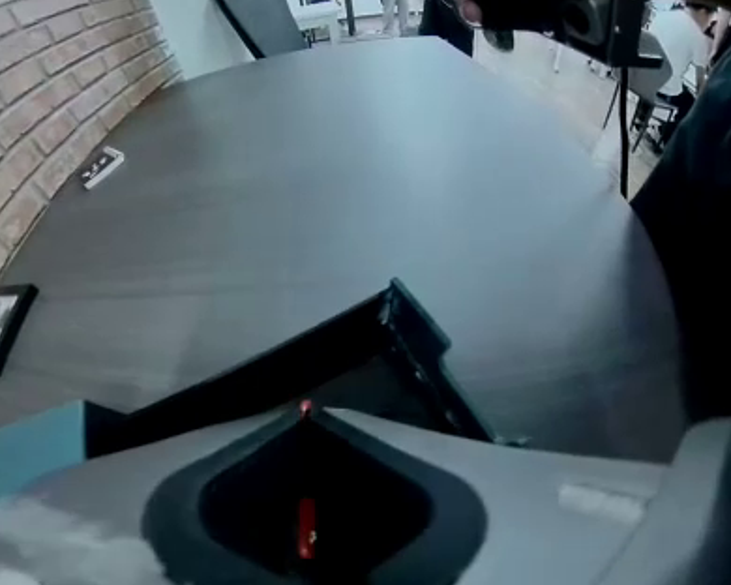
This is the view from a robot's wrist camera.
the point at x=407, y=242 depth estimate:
213 mm
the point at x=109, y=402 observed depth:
145 mm
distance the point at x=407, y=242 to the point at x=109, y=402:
251 mm
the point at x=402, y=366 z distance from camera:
166 mm
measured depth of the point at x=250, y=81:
446 mm
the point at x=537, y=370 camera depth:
164 mm
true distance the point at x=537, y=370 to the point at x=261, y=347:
169 mm
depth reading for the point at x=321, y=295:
191 mm
